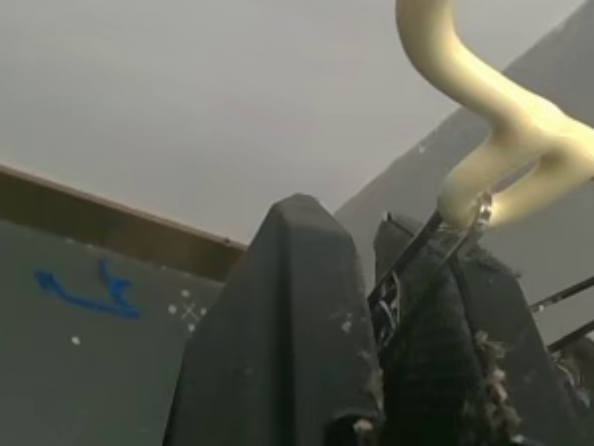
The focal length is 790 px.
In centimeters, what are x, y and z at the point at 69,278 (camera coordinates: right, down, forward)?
(-28.1, 6.7, 97.7)

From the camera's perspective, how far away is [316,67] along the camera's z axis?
2.898 ft

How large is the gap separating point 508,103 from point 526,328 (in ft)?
0.082

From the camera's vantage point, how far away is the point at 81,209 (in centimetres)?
100.0

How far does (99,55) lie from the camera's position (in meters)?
0.812

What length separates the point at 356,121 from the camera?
97.1 cm

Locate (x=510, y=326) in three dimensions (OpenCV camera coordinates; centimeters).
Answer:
(1.9, 0.9, 7.2)

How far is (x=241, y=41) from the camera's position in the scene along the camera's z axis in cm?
82.9

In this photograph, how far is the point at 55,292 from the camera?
0.954 meters

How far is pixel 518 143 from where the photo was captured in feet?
0.281

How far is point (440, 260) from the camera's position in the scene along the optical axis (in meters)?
0.083

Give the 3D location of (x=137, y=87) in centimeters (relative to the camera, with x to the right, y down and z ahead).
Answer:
(-17.4, -14.8, 85.8)

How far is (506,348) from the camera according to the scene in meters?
0.070
